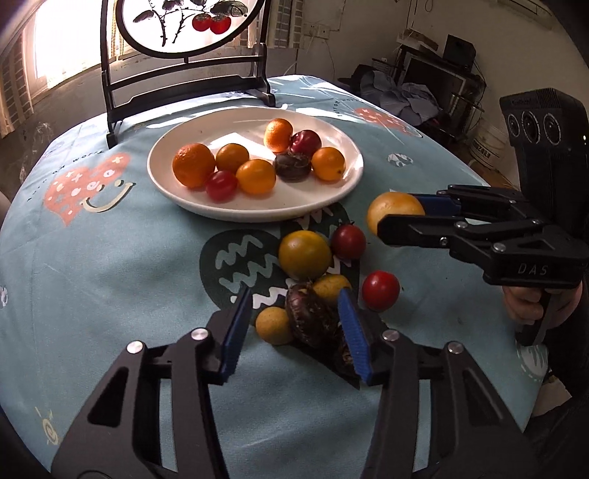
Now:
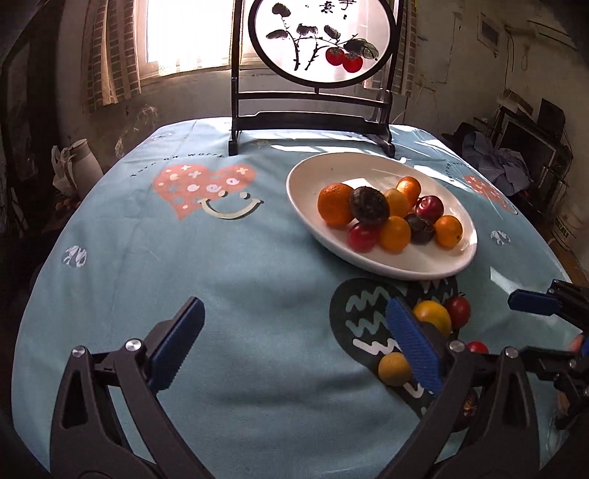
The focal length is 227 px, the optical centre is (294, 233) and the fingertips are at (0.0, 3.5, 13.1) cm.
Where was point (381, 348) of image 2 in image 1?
[263, 300]
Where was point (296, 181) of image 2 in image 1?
[159, 154]
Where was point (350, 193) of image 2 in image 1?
[204, 151]
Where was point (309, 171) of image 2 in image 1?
[175, 141]
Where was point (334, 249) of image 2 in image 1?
[194, 209]
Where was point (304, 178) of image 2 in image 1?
[169, 148]
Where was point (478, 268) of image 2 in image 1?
[375, 193]
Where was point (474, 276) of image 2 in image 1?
[370, 202]
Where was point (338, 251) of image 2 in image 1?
[198, 210]
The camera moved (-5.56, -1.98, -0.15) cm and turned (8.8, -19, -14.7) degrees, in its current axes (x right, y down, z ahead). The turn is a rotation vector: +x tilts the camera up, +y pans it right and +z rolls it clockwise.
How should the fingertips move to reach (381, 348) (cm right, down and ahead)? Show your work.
Match in image 1: (263, 300)
Lens distortion: too large to triangulate
Depth ≈ 15.6 cm
Right of the camera ≈ 7.0 cm
Down from the camera ≈ 9.3 cm
From the fingertips = (right, down, depth) − fingertips = (7.0, 9.3, 15.6) − (0.0, 3.5, 13.1) = (7.0, 5.8, 2.5) cm
Between the fingers? no
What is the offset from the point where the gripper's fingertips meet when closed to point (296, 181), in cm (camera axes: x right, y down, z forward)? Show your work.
Match in image 1: (159, 154)
Lens distortion: too large to triangulate
Depth ≈ 27.7 cm
Right of the camera ≈ 0.2 cm
Down from the camera ≈ -6.5 cm
From the fingertips = (right, down, depth) − fingertips = (0.2, -6.5, 27.7) − (0.0, 3.5, 13.1) = (0.2, -10.0, 14.6) cm
Between the fingers? no
